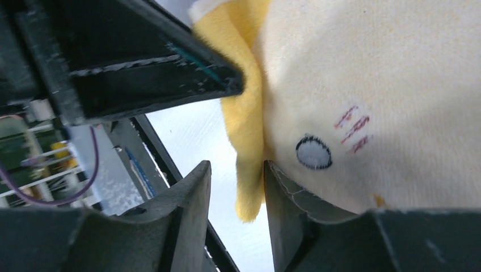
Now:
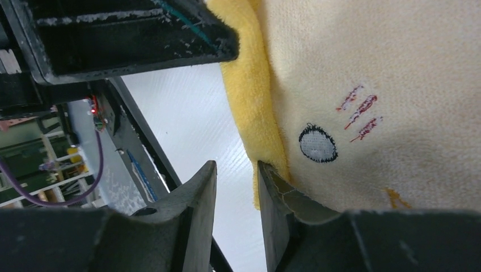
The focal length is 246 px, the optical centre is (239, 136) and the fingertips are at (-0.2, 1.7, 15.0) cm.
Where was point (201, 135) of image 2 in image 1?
[208, 133]
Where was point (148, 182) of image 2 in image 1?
[148, 179]
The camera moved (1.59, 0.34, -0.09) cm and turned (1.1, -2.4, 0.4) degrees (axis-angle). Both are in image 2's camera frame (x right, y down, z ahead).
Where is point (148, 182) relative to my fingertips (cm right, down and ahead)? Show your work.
In image 1: (148, 179)
Lens distortion: small, but there's too little parallax to triangulate reliably
Depth: about 36.1 cm
Right of the camera = (x - centre x) * depth / focal length = (148 - 239) * 36.1 / 246 = -13.4 cm
Down from the camera = (y - centre y) * depth / focal length = (182 - 136) * 36.1 / 246 = 6.8 cm
Offset = (right, down, depth) - fingertips = (-13.4, 6.8, 36.1) - (-0.2, 1.7, 15.0) = (-13.2, 5.1, 21.1) cm
If I closed now, would that point be between the fingertips? no
